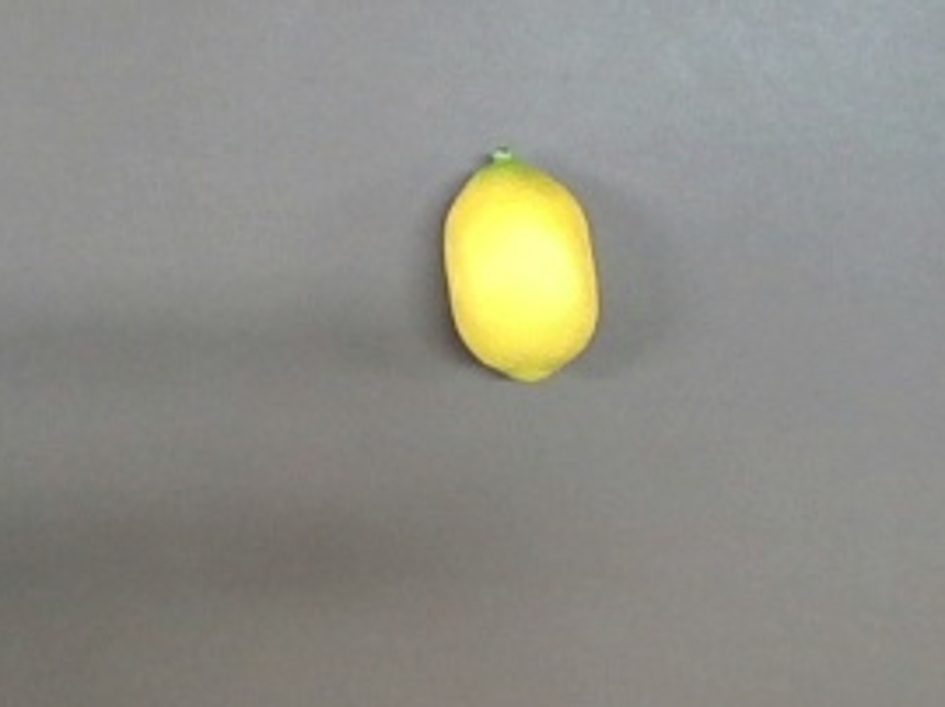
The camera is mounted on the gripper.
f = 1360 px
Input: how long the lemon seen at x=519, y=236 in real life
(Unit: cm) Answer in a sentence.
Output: The overall length of the lemon seen at x=519, y=236 works out to 8.7 centimetres.
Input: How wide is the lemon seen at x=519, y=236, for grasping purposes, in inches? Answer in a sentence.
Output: In reality, the lemon seen at x=519, y=236 is 2.3 inches wide.
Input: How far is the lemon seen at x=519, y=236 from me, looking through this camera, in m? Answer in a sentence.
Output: The depth of the lemon seen at x=519, y=236 is 0.515 metres.
